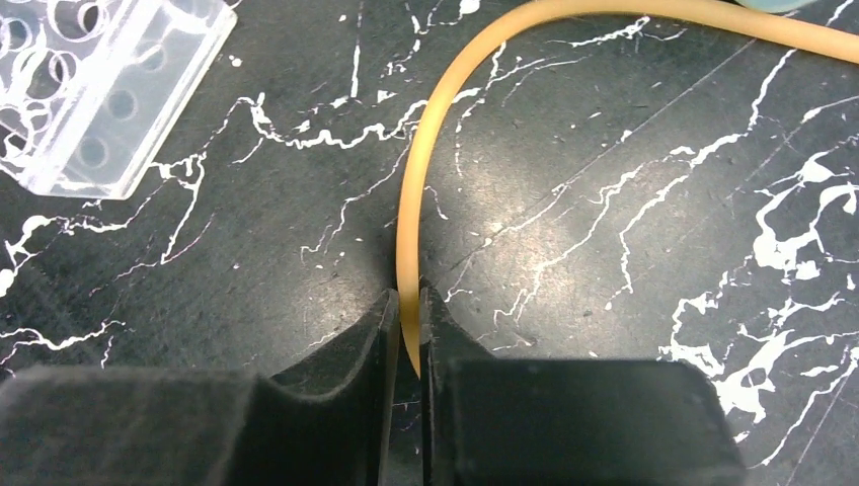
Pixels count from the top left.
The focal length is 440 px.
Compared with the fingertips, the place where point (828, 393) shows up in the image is lower.
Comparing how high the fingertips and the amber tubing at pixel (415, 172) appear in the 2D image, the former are lower.
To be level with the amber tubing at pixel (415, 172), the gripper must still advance 1.3 inches.
